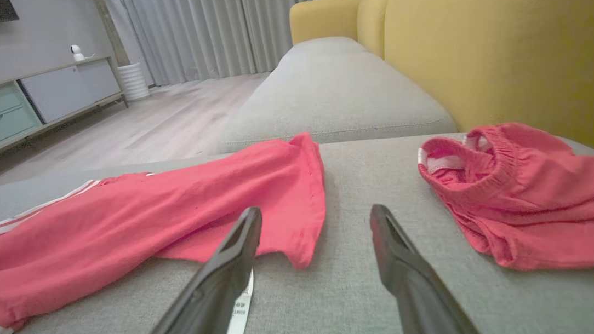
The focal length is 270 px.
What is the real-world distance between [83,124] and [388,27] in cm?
271.8

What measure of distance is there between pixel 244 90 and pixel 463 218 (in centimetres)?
281.0

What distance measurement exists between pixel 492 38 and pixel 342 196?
451mm

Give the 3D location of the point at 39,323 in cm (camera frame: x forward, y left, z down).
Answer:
(19.1, 19.3, 11.7)

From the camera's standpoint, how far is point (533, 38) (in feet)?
1.366

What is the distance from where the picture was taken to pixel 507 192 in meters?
0.189

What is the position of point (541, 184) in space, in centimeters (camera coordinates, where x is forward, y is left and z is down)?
(18.4, -18.0, 1.2)

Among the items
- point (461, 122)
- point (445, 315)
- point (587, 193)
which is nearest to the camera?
point (445, 315)

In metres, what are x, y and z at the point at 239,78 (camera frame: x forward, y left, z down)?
(3.554, 0.724, -1.109)

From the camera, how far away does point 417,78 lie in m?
0.883

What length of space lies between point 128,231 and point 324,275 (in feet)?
0.540

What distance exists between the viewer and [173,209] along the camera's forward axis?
239 millimetres

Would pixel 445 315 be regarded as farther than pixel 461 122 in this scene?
No

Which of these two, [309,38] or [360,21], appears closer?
[360,21]

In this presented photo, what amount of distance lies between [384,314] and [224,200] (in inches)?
6.35

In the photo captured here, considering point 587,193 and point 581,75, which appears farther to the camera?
point 581,75

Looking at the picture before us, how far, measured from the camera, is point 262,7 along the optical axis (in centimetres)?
342.1

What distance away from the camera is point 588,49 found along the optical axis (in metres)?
0.400

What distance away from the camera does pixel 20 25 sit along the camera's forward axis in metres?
2.153

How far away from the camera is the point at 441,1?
2.240 feet

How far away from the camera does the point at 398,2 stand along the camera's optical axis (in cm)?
112.2

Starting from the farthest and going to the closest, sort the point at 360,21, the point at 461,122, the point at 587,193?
the point at 360,21, the point at 461,122, the point at 587,193

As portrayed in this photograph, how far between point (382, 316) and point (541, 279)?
113 mm
